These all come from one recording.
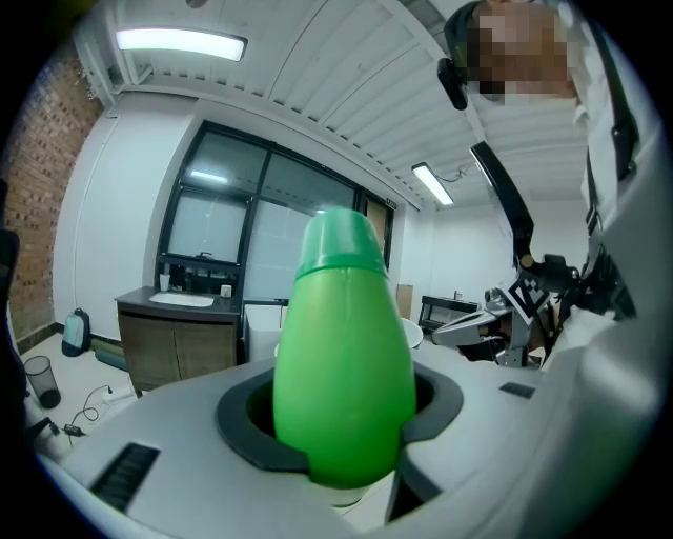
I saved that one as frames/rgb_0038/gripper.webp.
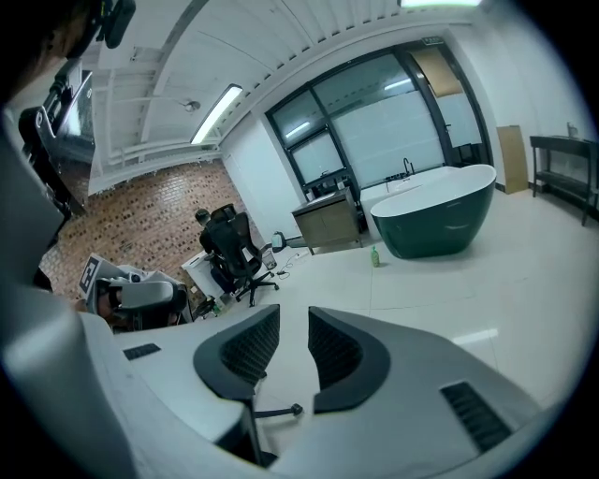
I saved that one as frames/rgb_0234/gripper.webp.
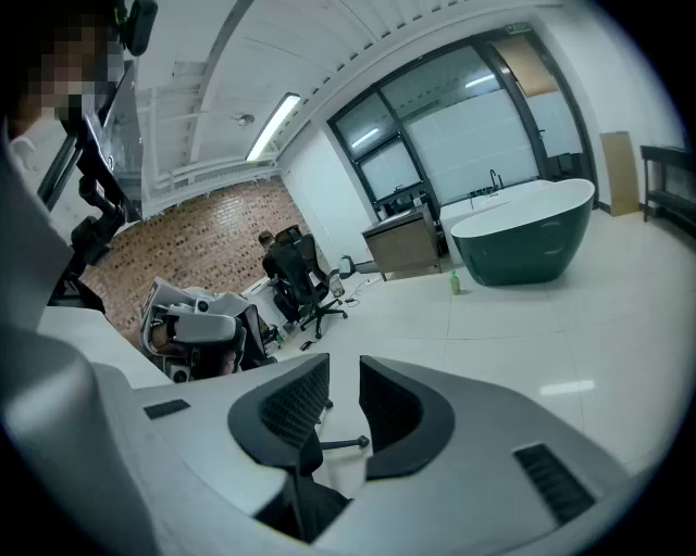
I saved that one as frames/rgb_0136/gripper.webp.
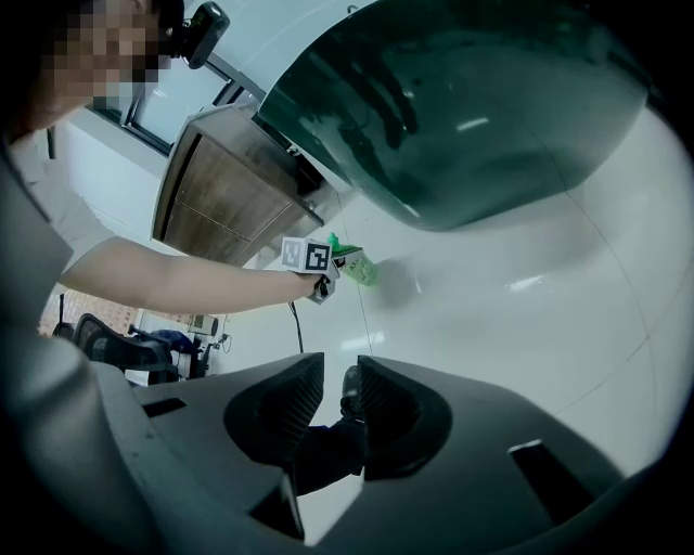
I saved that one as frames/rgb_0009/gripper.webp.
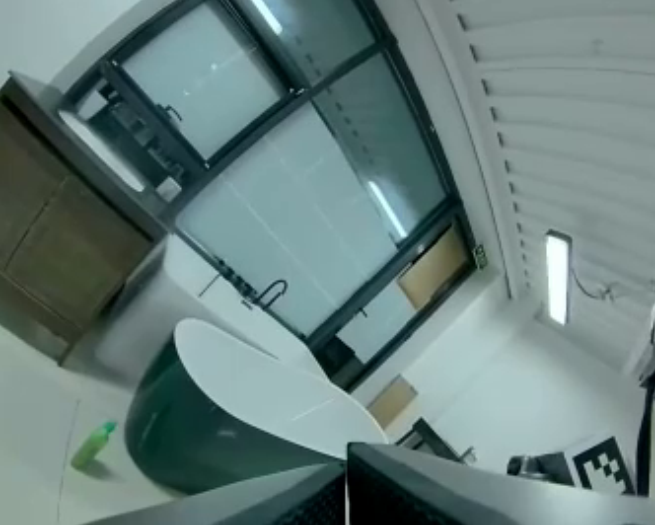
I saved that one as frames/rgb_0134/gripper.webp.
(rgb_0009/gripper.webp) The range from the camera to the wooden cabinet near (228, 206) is 63 cm.
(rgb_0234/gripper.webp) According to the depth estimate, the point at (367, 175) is 209 cm from the camera.
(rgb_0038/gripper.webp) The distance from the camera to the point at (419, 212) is 322 cm.
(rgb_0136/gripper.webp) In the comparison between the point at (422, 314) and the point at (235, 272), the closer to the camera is the point at (422, 314).
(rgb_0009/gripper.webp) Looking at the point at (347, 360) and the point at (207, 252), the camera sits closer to the point at (347, 360).
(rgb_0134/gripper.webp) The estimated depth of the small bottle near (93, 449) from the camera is 68 cm.
